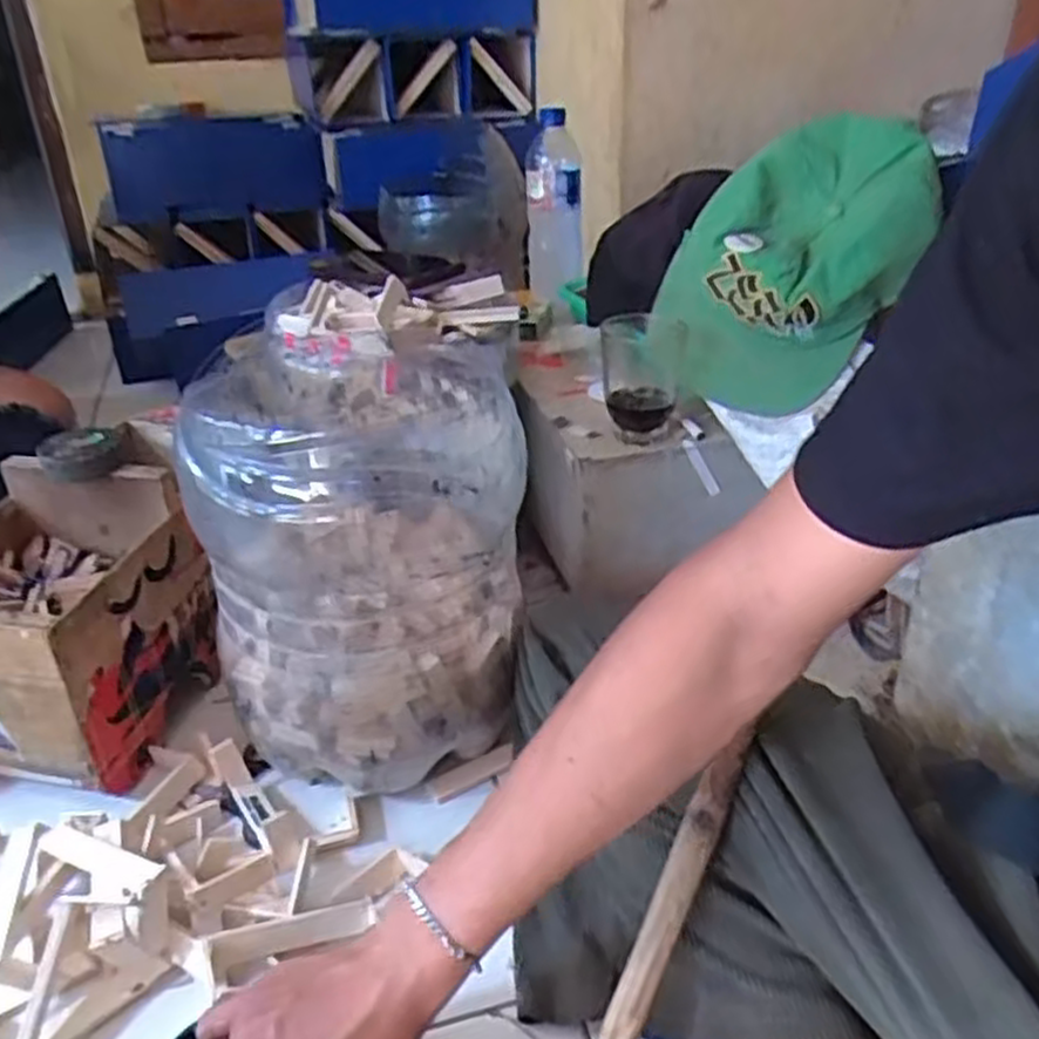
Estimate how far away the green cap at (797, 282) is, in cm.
76.6
